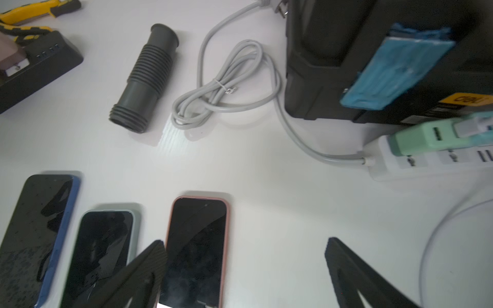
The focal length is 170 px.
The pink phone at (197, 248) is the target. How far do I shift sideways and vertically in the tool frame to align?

left by 5.7 centimeters / down by 9.9 centimeters

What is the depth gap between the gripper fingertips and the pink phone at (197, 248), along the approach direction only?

7.1 centimeters

